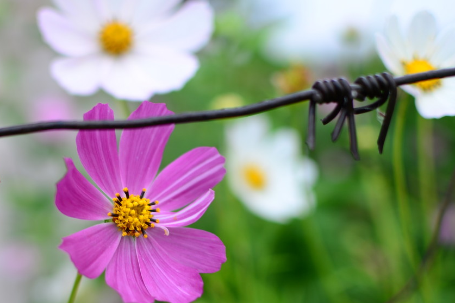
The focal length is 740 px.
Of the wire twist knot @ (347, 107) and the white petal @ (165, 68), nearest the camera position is the wire twist knot.
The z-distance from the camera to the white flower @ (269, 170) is 19.3 in.
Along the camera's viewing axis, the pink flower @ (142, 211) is 10.1 in out.
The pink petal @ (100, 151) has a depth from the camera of 9.5 in.
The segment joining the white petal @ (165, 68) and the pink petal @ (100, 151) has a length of 3.2 in.
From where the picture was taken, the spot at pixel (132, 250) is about 10.1 in away.
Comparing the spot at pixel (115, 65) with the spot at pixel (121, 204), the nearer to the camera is the spot at pixel (121, 204).
